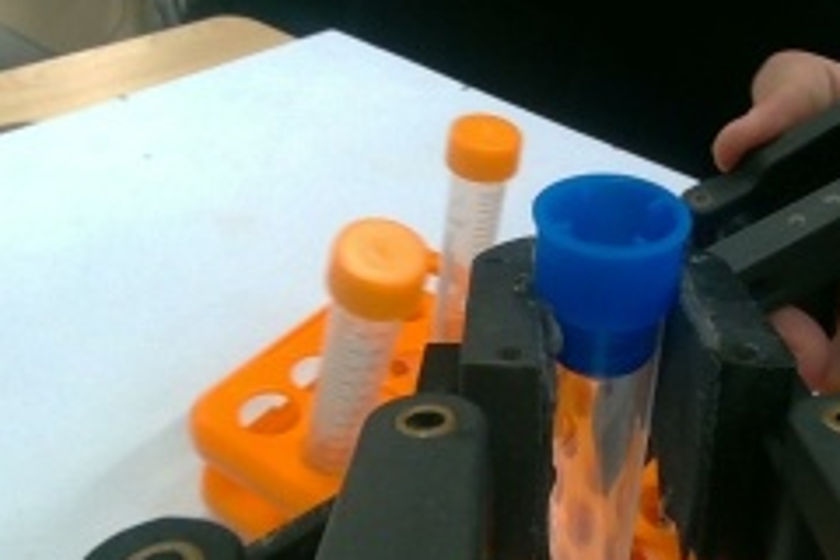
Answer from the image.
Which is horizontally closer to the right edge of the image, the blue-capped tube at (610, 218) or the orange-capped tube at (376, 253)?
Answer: the blue-capped tube
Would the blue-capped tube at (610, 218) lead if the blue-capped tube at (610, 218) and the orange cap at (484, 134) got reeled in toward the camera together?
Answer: yes
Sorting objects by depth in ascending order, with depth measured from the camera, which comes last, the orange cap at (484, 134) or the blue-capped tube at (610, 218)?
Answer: the orange cap
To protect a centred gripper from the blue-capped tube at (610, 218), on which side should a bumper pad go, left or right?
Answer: right
